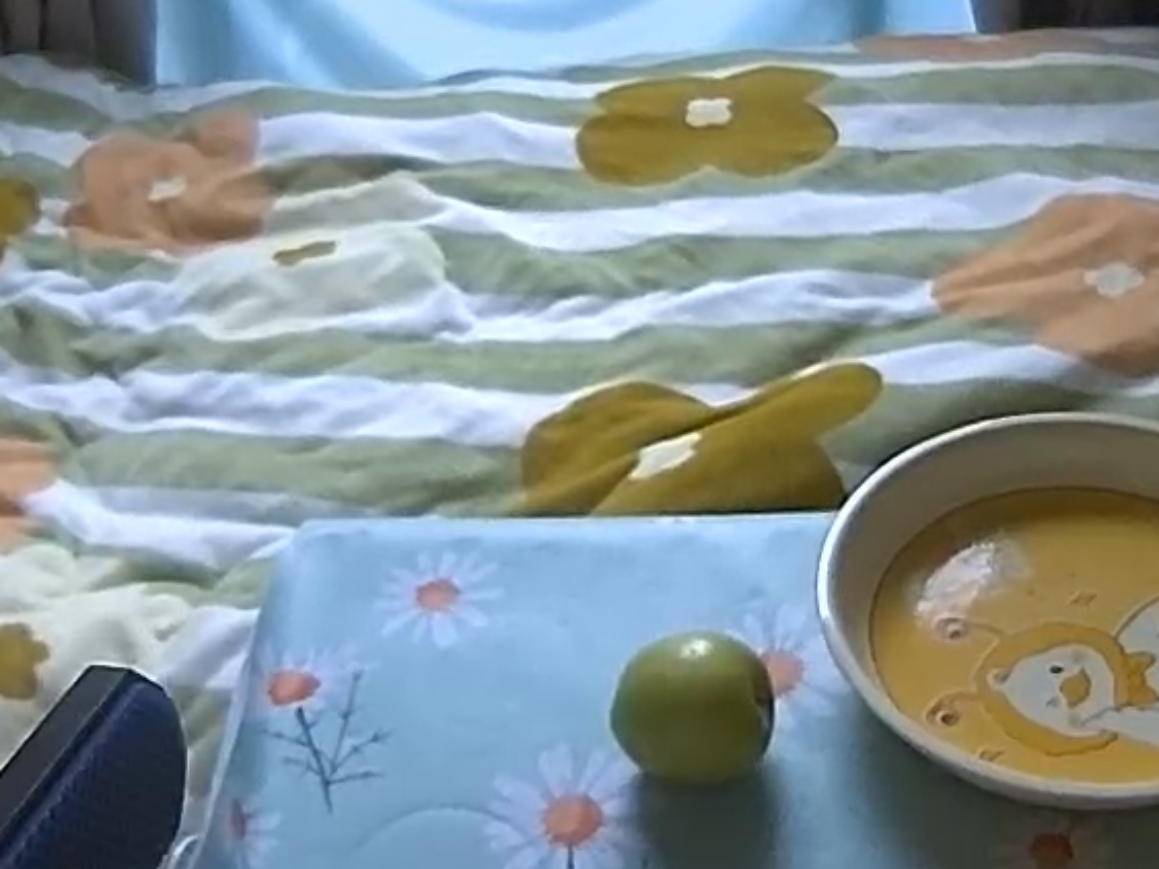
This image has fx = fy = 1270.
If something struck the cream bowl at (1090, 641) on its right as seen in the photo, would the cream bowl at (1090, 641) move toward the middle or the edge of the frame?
The middle.
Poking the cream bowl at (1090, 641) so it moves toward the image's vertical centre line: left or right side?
Right.
